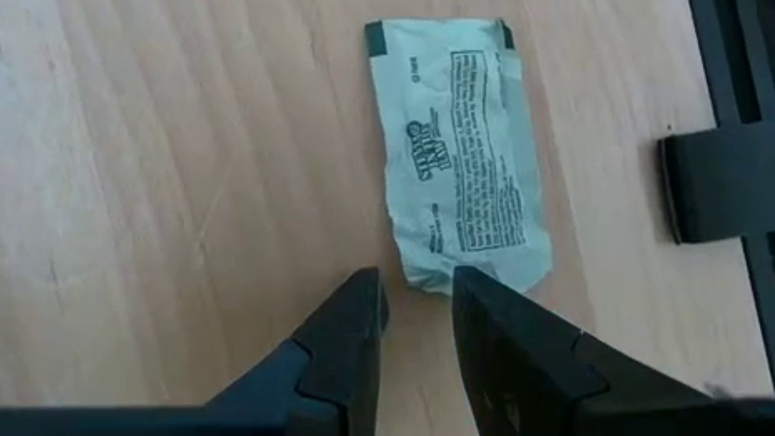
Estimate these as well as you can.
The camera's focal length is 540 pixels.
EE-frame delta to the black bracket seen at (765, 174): 3.2 in right, 0.7 in up and 0.7 in forward.
